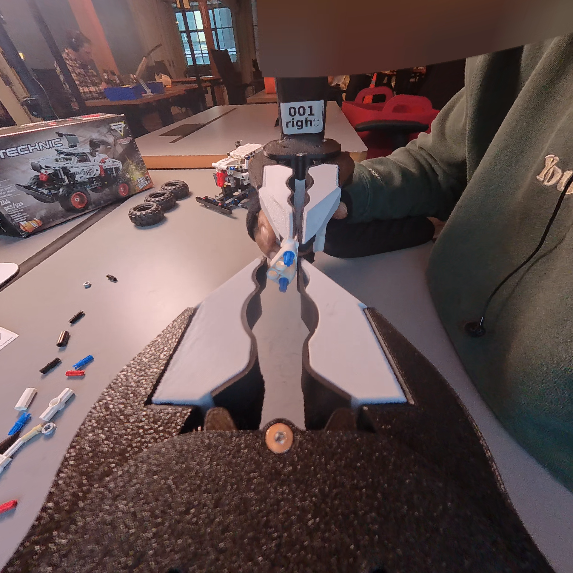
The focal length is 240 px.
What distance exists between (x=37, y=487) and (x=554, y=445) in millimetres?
334

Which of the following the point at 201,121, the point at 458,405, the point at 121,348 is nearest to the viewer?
the point at 458,405

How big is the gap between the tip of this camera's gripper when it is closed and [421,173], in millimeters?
290

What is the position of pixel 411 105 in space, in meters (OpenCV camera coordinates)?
(0.458, -0.666, 0.883)

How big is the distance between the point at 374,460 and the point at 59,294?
0.401m

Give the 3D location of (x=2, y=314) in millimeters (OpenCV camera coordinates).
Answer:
(-334, 33, 282)

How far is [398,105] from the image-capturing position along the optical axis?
89.7cm

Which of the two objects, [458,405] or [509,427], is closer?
[458,405]

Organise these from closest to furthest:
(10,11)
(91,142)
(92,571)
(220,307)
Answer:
(92,571) < (220,307) < (91,142) < (10,11)

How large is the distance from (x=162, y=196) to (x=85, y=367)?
1.141ft

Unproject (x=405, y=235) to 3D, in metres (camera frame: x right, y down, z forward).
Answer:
(0.170, -0.073, 0.343)

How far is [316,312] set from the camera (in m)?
0.096

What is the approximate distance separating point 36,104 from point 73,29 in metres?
3.673

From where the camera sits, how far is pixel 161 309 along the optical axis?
0.279m

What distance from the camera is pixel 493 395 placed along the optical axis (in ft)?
0.590

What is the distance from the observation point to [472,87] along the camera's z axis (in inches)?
8.60

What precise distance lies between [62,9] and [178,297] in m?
4.345

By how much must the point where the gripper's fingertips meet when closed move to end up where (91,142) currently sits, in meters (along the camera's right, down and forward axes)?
(-0.365, -0.255, 0.296)

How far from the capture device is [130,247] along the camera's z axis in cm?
38.2

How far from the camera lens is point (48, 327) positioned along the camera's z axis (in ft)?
0.869

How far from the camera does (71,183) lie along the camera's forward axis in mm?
442

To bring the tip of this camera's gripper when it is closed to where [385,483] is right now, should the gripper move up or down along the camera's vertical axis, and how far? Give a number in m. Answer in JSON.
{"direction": "down", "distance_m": 0.052}

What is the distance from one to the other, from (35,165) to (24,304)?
0.262 m

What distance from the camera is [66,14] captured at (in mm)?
2588

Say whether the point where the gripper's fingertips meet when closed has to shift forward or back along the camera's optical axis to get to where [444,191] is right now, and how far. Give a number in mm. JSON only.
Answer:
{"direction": "forward", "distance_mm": 183}

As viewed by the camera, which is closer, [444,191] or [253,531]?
[253,531]

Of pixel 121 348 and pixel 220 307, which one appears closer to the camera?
pixel 220 307
